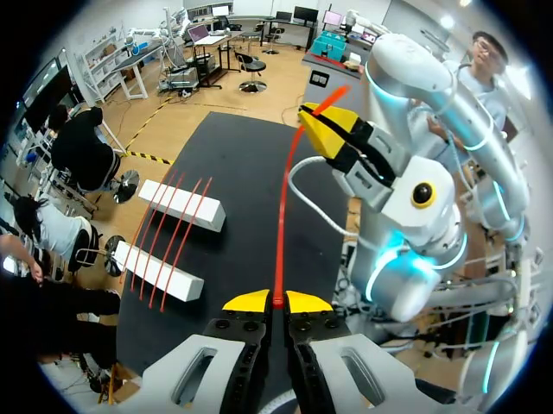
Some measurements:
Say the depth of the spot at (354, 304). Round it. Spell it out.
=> one hundred eleven centimetres
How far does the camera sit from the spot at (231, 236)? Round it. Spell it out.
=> fifty-five centimetres
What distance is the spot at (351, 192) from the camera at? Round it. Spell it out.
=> seventeen centimetres
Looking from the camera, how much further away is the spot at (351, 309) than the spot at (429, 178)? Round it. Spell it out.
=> ninety-six centimetres
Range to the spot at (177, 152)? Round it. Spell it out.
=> one hundred fifty-four centimetres
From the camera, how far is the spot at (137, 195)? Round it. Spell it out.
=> one hundred thirty-three centimetres
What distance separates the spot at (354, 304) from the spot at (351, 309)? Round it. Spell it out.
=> four centimetres
